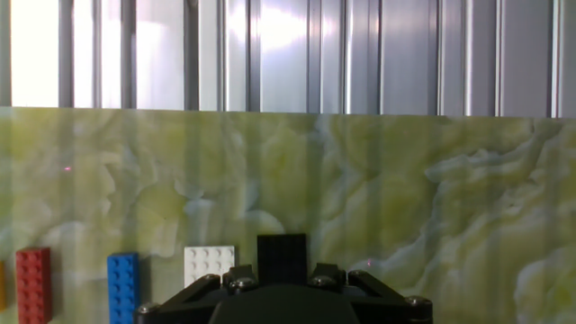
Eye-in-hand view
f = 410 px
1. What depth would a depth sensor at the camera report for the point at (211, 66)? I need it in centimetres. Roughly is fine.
~27 cm
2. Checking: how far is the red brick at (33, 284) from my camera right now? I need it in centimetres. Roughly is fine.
~25 cm
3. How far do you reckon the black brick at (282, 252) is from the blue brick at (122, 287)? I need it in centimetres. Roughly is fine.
~10 cm
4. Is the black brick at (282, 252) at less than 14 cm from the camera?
nope
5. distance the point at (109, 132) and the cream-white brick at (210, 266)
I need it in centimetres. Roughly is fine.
~11 cm
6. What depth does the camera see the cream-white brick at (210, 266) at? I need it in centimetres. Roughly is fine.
~26 cm
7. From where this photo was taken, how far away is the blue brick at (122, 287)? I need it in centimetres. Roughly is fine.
~26 cm
